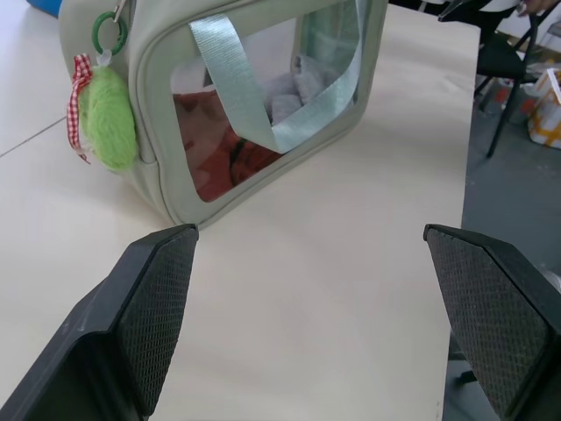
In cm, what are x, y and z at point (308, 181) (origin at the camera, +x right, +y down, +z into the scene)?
(2.5, -2.8, 31.3)

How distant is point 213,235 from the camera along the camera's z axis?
261 mm

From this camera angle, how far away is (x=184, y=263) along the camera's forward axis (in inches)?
3.62

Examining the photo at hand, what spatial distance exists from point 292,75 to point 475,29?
567 mm

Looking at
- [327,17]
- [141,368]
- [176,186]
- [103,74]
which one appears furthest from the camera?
[327,17]

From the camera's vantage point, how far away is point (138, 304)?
64mm

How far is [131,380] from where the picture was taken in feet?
0.207

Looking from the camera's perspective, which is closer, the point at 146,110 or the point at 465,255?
the point at 465,255

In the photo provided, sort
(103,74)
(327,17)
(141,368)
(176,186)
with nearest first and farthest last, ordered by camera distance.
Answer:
(141,368) < (103,74) < (176,186) < (327,17)

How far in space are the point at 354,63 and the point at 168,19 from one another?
6.92 inches

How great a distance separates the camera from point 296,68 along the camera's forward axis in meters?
0.307

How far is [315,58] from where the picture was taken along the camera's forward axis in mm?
306

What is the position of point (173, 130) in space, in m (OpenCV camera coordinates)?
(-0.061, -0.047, 0.197)

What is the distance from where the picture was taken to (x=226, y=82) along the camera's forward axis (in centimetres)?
19.1

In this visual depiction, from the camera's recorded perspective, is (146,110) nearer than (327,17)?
Yes

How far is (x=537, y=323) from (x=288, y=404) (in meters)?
0.159

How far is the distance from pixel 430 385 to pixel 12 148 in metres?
0.369

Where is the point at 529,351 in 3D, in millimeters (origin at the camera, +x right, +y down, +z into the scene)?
(45, 25, 61)

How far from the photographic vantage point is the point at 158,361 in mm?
73

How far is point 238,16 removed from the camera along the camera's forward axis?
18.5cm

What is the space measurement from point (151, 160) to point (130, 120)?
2.7cm

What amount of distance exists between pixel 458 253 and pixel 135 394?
0.255 feet

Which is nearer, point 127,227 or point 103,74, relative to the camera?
point 103,74
